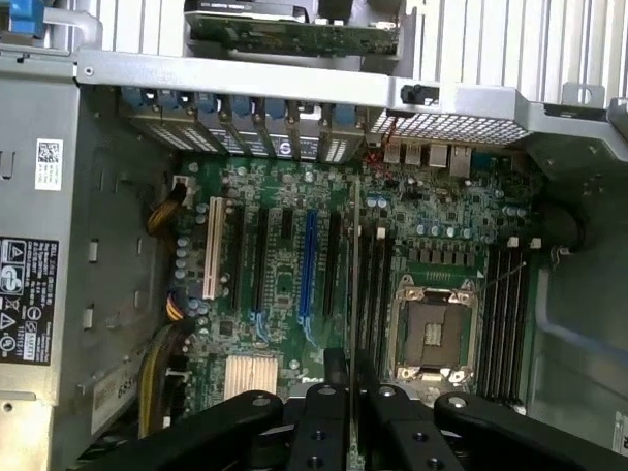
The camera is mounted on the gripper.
[request] Depth difference? the surface at (552, 119) vs. the surface at (367, 376). Reply in plain English.
[reply] The difference in camera distance, the surface at (552, 119) minus the surface at (367, 376), is 10.1 cm.
[request] Depth difference? the surface at (465, 185) vs. the surface at (82, 257). Reply in plain English.
[reply] The difference in camera distance, the surface at (465, 185) minus the surface at (82, 257), is 13.8 cm.
[request] Tell me how far into the scene the surface at (310, 264) sits, measured from the camera. Reply in plain English.
[reply] The scene depth at the surface at (310, 264) is 34.8 cm.
